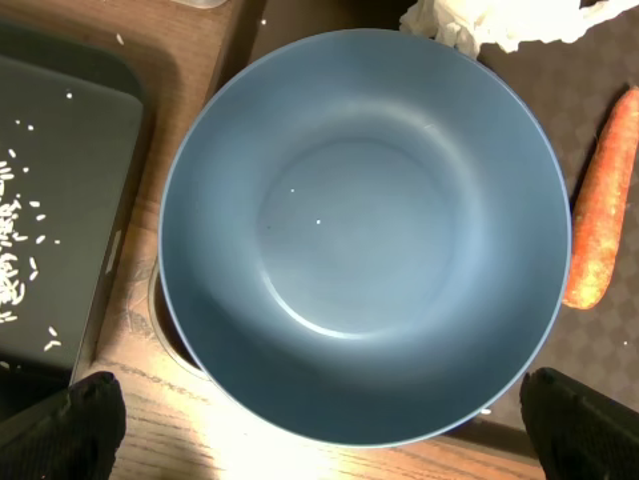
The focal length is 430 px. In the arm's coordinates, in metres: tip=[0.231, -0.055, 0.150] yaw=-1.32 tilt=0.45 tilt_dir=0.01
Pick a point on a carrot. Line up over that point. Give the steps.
Carrot: at (602, 200)
Spot straight below the gripper: (287, 293)
Gap right in the picture ~ 0.177 m
Gap up in the picture ~ 0.056 m
Picture right, in the arm's axes = (cos(yaw), sin(yaw)) = (cos(-1.32), sin(-1.32)) = (0.248, -0.969)
Picture up, in the arm's axes = (-sin(yaw), cos(yaw)) = (0.969, 0.248)
Move = gap right * picture right + gap up * picture up = 0.177 * (0.248, -0.969) + 0.056 * (0.969, 0.248) = (0.098, -0.158) m
Target = tip + move = (0.231, -0.055) + (0.098, -0.158) = (0.329, -0.213) m
Length of the move = sqrt(0.098**2 + (-0.158)**2) = 0.186 m
Already lined up (within 0.02 m)? 0.186 >= 0.02, so no
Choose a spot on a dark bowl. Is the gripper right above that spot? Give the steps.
Dark bowl: at (365, 226)
Spot straight below the gripper: (287, 293)
Gap right in the picture ~ 0.044 m
Gap up in the picture ~ 0.039 m
Picture right, in the arm's axes = (cos(yaw), sin(yaw)) = (cos(-1.32), sin(-1.32)) = (0.248, -0.969)
Picture up, in the arm's axes = (-sin(yaw), cos(yaw)) = (0.969, 0.248)
Move = gap right * picture right + gap up * picture up = 0.044 * (0.248, -0.969) + 0.039 * (0.969, 0.248) = (0.049, -0.033) m
Target = tip + move = (0.231, -0.055) + (0.049, -0.033) = (0.280, -0.088) m
Length of the move = sqrt(0.049**2 + (-0.033)**2) = 0.059 m
Lined up (within 0.02 m)? 0.059 >= 0.02, so no
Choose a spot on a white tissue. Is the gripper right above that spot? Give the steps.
White tissue: at (466, 24)
Spot straight below the gripper: (287, 293)
Gap right in the picture ~ 0.094 m
Gap up in the picture ~ 0.149 m
Picture right, in the arm's axes = (cos(yaw), sin(yaw)) = (cos(-1.32), sin(-1.32)) = (0.248, -0.969)
Picture up, in the arm's axes = (-sin(yaw), cos(yaw)) = (0.969, 0.248)
Move = gap right * picture right + gap up * picture up = 0.094 * (0.248, -0.969) + 0.149 * (0.969, 0.248) = (0.168, -0.054) m
Target = tip + move = (0.231, -0.055) + (0.168, -0.054) = (0.399, -0.109) m
Length of the move = sqrt(0.168**2 + (-0.054)**2) = 0.176 m
Lined up (within 0.02 m)? 0.176 >= 0.02, so no
